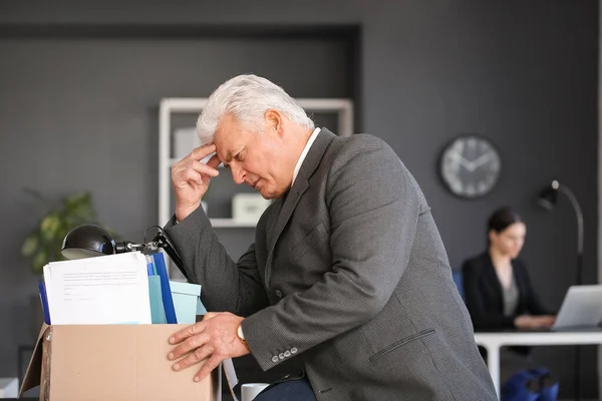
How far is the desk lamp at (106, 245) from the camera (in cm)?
218.8
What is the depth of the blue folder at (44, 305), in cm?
198.3
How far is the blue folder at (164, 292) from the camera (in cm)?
204.3
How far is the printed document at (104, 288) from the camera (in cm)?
195.7
